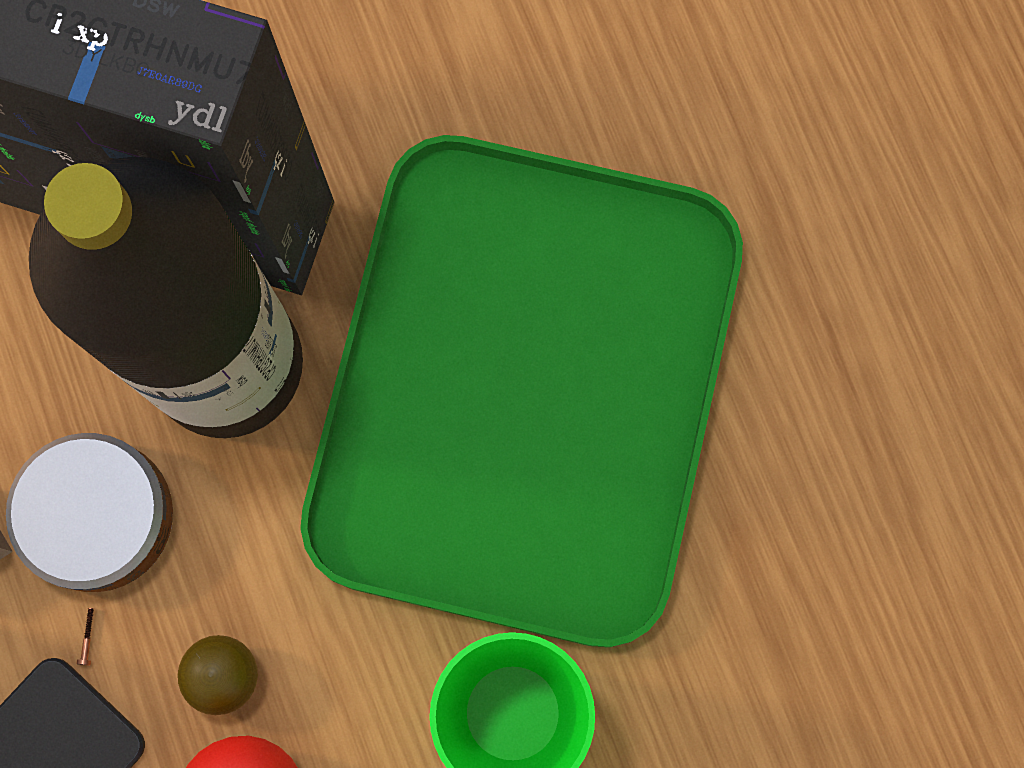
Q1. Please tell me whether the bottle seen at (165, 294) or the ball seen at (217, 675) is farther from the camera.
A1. ball

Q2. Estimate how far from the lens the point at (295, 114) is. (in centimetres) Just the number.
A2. 78.6

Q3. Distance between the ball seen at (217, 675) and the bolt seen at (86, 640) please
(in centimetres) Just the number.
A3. 8.9

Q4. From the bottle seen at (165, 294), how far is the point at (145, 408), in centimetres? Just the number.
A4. 26.5

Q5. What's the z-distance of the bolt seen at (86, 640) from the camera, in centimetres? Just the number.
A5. 89.2

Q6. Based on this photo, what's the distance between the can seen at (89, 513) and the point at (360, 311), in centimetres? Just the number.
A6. 18.4

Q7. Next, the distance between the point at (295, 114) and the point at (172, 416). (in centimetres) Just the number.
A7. 18.6

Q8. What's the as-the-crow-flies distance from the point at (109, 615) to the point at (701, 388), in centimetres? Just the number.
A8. 35.4

